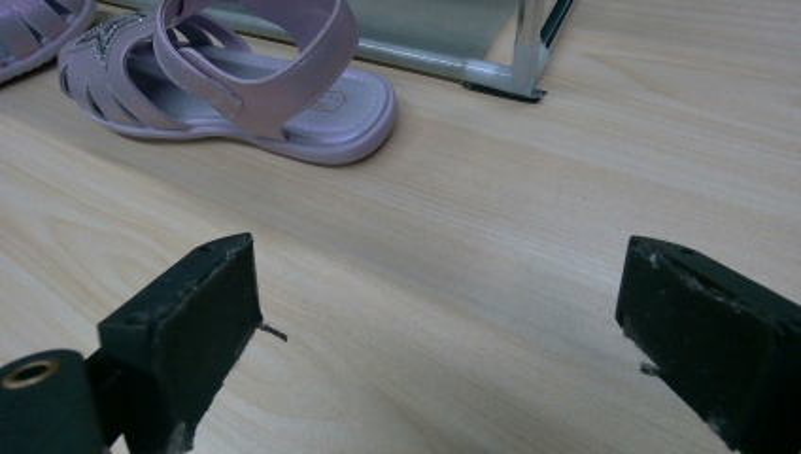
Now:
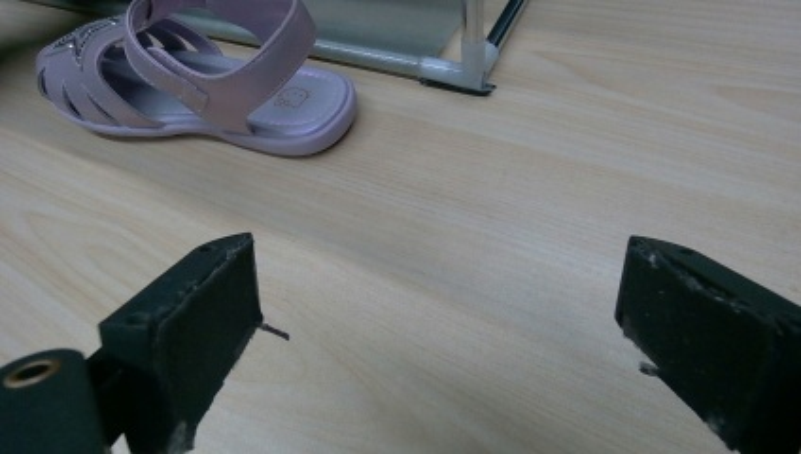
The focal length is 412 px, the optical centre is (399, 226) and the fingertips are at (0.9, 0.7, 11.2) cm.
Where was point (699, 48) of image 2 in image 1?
[772, 52]
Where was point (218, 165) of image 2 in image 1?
[249, 172]
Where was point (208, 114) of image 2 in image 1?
[241, 120]
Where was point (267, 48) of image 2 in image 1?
[309, 52]
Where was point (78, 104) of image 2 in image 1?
[101, 104]
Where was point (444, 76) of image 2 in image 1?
[491, 80]
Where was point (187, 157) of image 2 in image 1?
[216, 163]
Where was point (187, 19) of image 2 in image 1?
[214, 13]
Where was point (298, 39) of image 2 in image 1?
[342, 43]
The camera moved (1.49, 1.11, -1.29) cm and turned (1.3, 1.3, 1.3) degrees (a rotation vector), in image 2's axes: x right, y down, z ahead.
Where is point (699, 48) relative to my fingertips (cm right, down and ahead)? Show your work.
Match in image 1: (772, 52)
Lens distortion: small
Without the rotation = (772, 52) rotated by (-1.3, -1.3, -1.3) degrees = (748, 58)
Shift in x = 748 - 699 = 49 px
Pixels from centre = 748 - 399 = 349 px
Depth = (focal length * move right - pixels from centre * move ahead) / shift = (412 * 1.49 - 349 * (-1.29)) / 49 = (613.88 - (-450.21)) / 49 = 1064.09 / 49 = 21.7 cm
Right of the camera: about 16.0 cm
Down from the camera: about -9.4 cm
From the fingertips = (right, down, depth) - fingertips = (16.0, -9.4, 21.7) - (0.9, 0.7, 11.2) = (15.1, -10.1, 10.5) cm
If I closed now, would that point be between the fingertips? no
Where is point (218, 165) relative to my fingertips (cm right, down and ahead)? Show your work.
Match in image 1: (249, 172)
Lens distortion: small
Without the rotation = (249, 172) rotated by (-1.3, -1.3, -1.3) degrees = (238, 185)
Shift in x = 238 - 218 = 20 px
Pixels from centre = 238 - 399 = -161 px
Depth = (focal length * move right - pixels from centre * move ahead) / shift = (412 * 1.49 - (-161) * (-1.29)) / 20 = (613.88 - 207.69) / 20 = 406.19 / 20 = 20.3 cm
Right of the camera = (x - centre x) * depth / focal length = (218 - 399) * 20.3 / 412 = -8.9 cm
Down from the camera = (y - centre y) * depth / focal length = (165 - 226) * 20.3 / 412 = -3.0 cm
From the fingertips = (right, down, depth) - fingertips = (-8.9, -3.0, 20.3) - (0.9, 0.7, 11.2) = (-9.8, -3.7, 9.1) cm
If I closed now, would that point be between the fingertips? no
